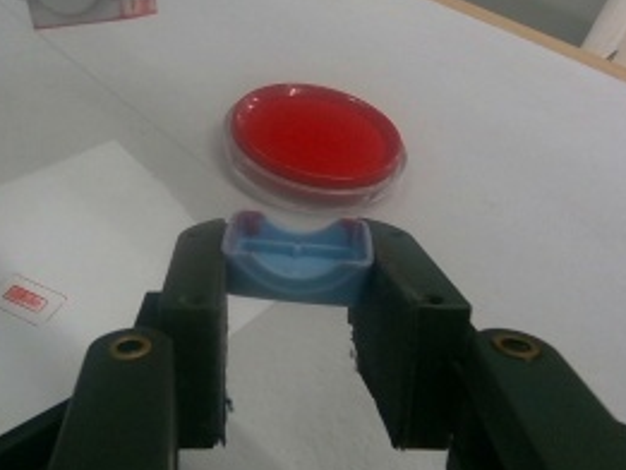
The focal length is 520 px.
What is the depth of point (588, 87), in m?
0.330
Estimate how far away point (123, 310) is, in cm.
16.3
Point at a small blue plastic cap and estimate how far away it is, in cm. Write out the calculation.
Position in the image: (303, 267)
Edges: (223, 253), (371, 264)
Apparent span = √((371 - 223)² + (264 - 253)²) = 148 px
Physical span ≈ 2.3 cm
Depth = focal length · physical span / apparent span = 520 · 2.3 / 148 = 8.1 cm
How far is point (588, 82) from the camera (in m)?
0.334
